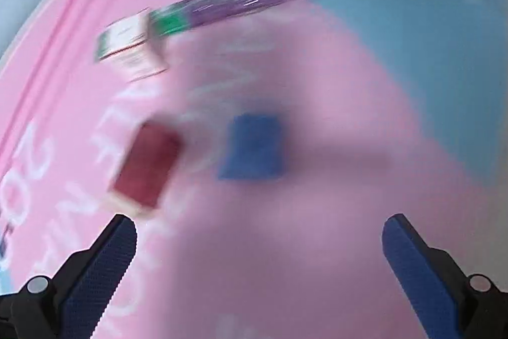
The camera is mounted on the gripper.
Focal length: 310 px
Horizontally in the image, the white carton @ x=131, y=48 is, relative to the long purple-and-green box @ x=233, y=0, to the left.
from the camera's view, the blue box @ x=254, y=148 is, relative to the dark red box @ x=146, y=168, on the right.
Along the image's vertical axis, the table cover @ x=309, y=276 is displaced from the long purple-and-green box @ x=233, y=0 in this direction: down.
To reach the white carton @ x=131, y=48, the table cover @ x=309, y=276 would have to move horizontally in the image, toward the left.
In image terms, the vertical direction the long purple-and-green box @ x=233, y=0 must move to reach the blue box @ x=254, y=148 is down.
